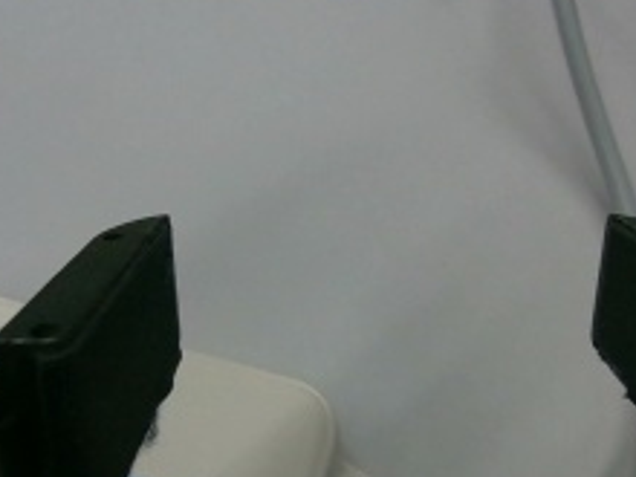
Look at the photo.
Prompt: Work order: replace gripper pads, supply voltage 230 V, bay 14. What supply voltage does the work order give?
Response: The work order gives a supply voltage of 230 V.

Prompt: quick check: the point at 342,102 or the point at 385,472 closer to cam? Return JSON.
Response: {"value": "point at 385,472"}

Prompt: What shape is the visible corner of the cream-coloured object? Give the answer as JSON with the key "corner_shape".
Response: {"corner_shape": "rounded"}

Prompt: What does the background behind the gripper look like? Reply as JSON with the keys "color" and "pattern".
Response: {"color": "light grey", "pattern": "plain"}

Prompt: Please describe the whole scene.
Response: Two black gripper fingers reach in from the left and right edges of the view. Behind them is a plain, pale surface, with a cream-coloured object at the lower left and a grey cable or tube at the upper right. The middle of the view, between the fingers, is empty.

